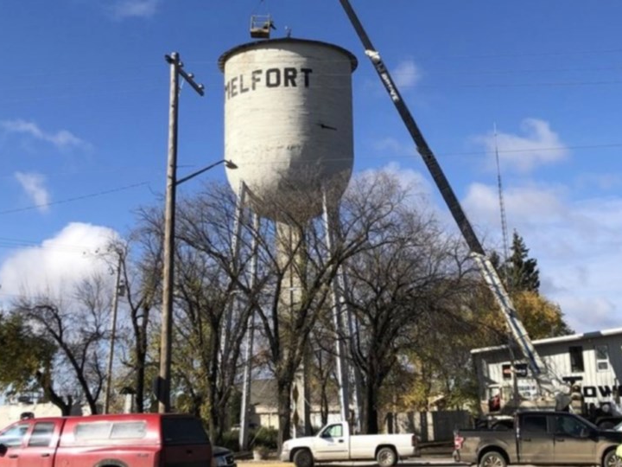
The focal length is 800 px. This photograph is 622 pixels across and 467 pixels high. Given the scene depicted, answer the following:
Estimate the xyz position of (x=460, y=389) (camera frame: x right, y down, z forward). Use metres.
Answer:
(10.26, 10.68, 54.52)

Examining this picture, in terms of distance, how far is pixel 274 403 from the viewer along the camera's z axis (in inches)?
2688

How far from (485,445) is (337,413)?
40.0 m

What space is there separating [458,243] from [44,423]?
65.9 feet

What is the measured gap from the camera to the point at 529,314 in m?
61.7

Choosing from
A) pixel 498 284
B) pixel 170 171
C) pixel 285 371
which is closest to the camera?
pixel 170 171

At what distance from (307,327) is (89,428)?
1420 cm

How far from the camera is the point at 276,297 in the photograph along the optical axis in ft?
96.7

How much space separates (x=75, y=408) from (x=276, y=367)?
36.3m

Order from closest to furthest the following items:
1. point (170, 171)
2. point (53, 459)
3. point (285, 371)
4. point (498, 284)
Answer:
point (53, 459), point (170, 171), point (285, 371), point (498, 284)

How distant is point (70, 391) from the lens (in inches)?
1787

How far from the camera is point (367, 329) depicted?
3227cm

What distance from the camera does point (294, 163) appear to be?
3247cm

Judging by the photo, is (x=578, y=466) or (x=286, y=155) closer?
(x=578, y=466)

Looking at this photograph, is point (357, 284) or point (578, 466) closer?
point (578, 466)

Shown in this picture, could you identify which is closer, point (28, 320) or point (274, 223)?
point (274, 223)

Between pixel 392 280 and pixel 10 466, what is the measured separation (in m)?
17.0

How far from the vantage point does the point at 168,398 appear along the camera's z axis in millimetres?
18625

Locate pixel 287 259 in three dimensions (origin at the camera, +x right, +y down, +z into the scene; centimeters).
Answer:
(-89, 96, 3037)

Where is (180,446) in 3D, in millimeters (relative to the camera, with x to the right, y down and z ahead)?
(-2400, 3938, 14963)

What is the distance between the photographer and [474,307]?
103 ft

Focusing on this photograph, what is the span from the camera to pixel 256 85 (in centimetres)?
3342

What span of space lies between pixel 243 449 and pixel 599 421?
583 inches
